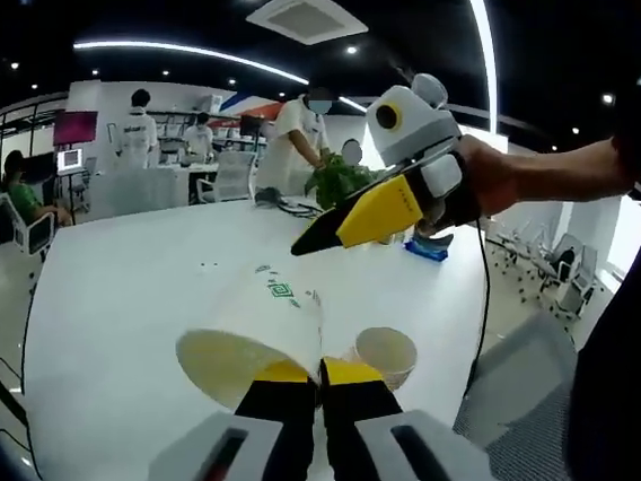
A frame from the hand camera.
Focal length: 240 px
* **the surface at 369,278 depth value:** 0.63 metres
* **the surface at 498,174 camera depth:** 0.18 metres
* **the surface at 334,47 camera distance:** 2.92 metres
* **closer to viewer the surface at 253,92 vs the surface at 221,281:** the surface at 221,281
